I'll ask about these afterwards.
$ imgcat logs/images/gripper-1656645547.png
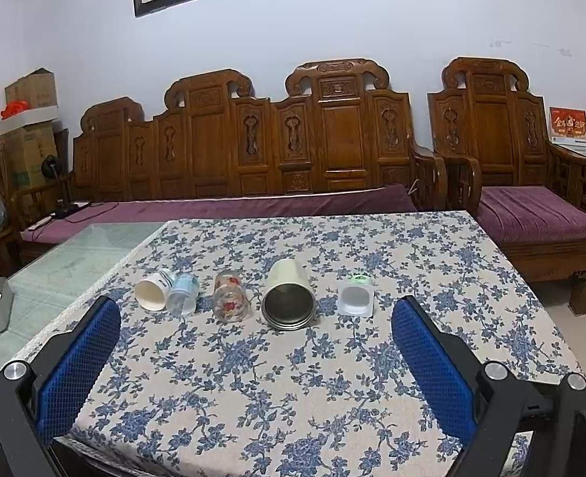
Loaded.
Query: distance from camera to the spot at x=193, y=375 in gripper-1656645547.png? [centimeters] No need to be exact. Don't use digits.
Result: Forty-six centimetres
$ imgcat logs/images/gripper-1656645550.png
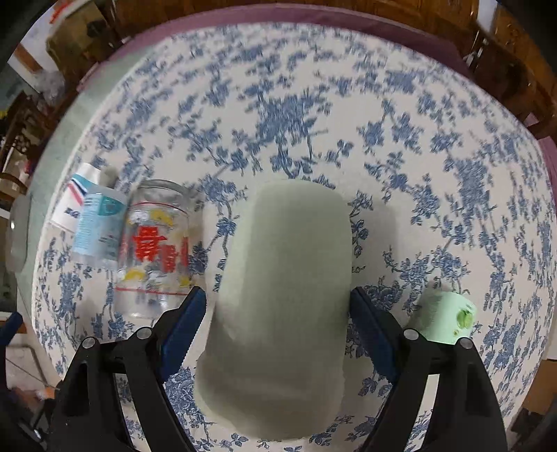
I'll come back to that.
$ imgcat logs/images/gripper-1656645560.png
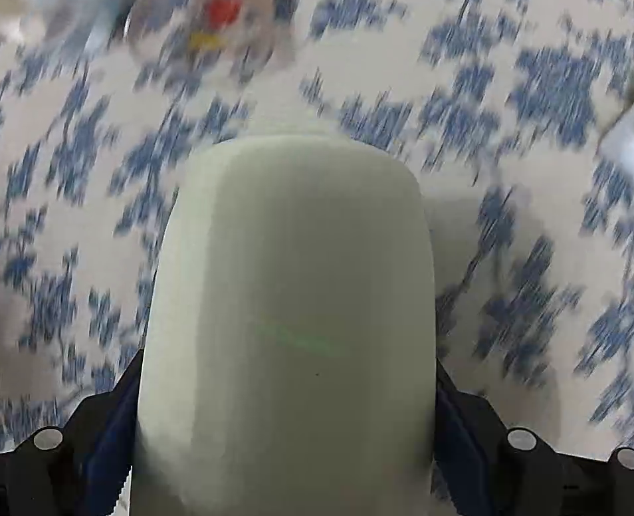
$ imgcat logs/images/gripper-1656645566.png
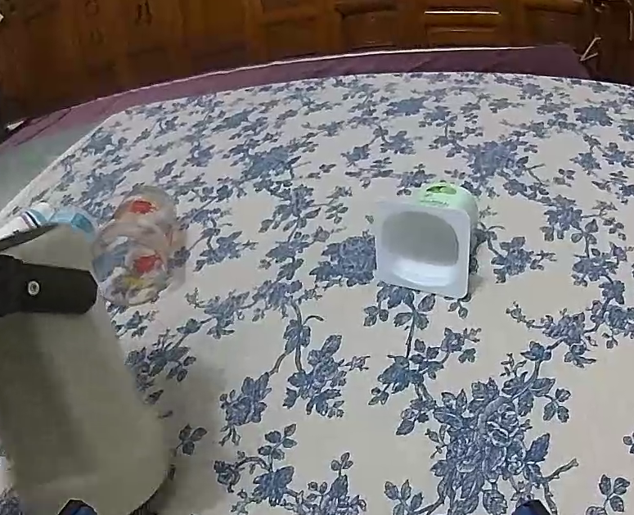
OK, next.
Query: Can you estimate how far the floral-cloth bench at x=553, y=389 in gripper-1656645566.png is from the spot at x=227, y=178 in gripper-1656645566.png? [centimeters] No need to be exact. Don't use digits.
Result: Thirty-nine centimetres
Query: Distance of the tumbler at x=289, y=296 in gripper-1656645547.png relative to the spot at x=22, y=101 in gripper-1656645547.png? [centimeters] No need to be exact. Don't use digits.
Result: Two hundred forty centimetres
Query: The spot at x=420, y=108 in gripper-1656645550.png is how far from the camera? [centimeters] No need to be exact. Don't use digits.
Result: Nineteen centimetres
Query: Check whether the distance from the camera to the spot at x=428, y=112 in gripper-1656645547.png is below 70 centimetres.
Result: No
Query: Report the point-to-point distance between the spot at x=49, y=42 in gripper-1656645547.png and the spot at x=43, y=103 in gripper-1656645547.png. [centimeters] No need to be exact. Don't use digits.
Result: Fifty-two centimetres
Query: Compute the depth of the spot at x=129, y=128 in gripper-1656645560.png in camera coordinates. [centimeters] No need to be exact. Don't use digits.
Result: Nineteen centimetres
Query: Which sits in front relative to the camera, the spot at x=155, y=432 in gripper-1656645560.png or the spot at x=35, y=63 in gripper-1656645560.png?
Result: The spot at x=155, y=432 in gripper-1656645560.png
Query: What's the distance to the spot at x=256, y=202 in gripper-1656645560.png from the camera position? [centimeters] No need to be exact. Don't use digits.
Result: Nine centimetres
